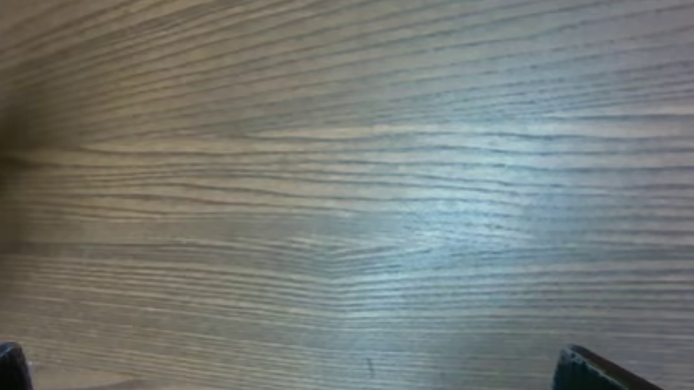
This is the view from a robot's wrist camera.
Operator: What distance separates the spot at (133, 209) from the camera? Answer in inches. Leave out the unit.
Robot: 14.4
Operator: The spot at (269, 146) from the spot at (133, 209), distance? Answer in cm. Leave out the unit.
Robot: 11.0
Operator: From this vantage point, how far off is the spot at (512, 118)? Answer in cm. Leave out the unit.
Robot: 31.3
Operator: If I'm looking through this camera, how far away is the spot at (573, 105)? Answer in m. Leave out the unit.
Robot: 0.306
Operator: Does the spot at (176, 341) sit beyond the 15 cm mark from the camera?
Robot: yep
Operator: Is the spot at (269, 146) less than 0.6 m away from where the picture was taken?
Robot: yep
